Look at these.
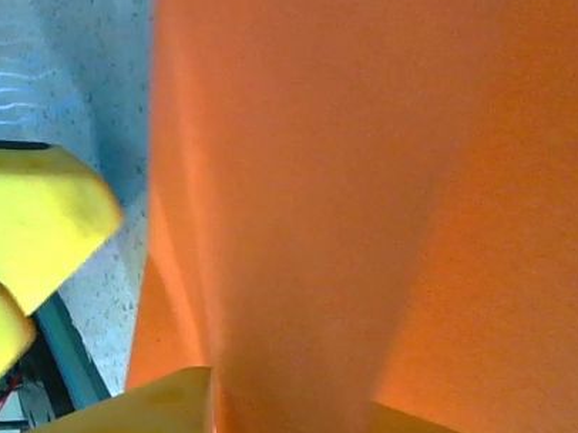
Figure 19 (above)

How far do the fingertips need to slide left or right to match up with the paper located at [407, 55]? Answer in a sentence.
It comes to 27 millimetres right.
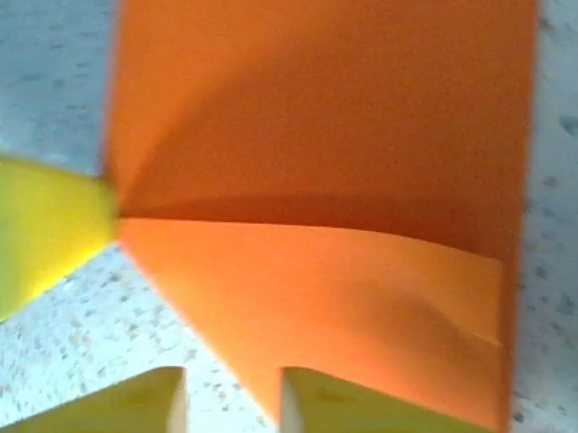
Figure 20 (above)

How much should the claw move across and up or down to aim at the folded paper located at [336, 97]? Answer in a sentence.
It needs 27 millimetres right and 30 millimetres up.
